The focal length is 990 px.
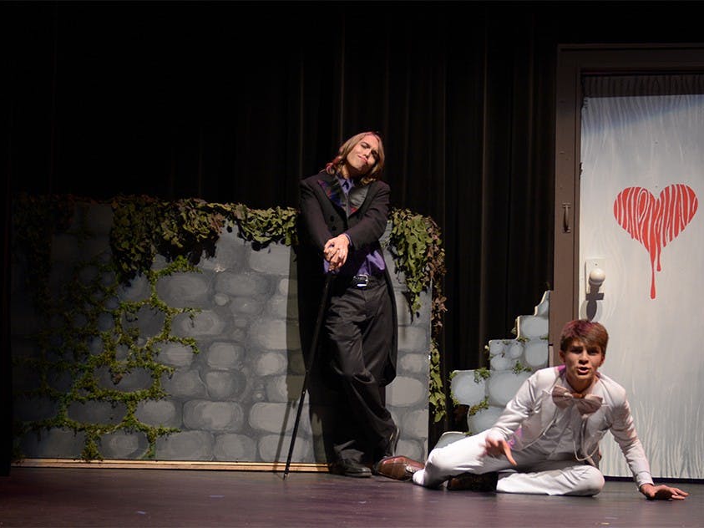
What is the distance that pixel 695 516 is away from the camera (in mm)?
3401

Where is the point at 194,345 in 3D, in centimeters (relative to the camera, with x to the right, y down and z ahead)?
(-75, 39, 473)

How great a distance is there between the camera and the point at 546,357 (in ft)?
16.3

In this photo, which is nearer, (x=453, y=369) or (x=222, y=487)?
(x=222, y=487)

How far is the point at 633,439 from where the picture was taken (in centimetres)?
397

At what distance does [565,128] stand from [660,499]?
2.14m

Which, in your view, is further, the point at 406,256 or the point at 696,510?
the point at 406,256

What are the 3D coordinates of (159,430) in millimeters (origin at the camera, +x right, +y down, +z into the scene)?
(-908, 785, 4663)

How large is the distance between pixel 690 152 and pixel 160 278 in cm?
284

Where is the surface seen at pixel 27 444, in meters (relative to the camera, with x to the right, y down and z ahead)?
(-1.50, 0.83, 4.59)

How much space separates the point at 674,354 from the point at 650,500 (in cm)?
139

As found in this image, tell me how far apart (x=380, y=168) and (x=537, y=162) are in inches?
38.7

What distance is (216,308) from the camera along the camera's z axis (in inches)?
188

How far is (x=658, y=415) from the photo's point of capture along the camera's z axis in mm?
5151

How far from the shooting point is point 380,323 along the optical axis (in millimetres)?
4678

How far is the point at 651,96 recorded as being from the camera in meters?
5.28

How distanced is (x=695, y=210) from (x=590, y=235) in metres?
0.56

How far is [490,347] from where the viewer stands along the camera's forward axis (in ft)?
16.6

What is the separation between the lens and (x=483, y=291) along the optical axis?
5.20 m

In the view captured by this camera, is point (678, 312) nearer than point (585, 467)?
No

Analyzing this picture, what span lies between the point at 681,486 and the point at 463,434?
1.09 metres
